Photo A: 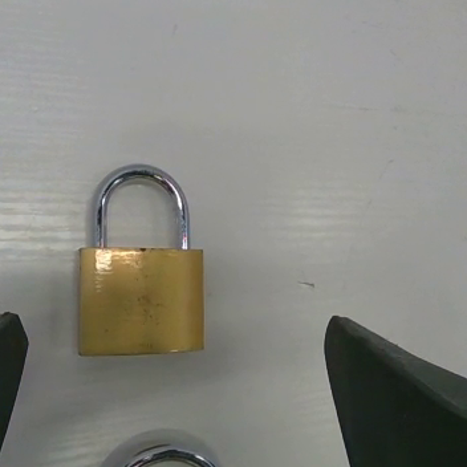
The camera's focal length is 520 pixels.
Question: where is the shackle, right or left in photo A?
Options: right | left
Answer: left

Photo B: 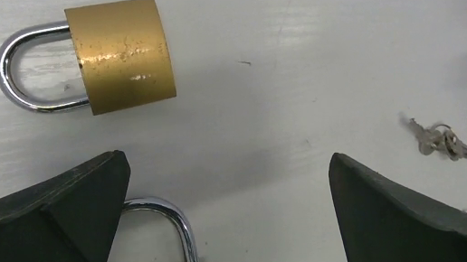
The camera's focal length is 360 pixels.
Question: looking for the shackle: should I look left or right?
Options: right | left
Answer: left

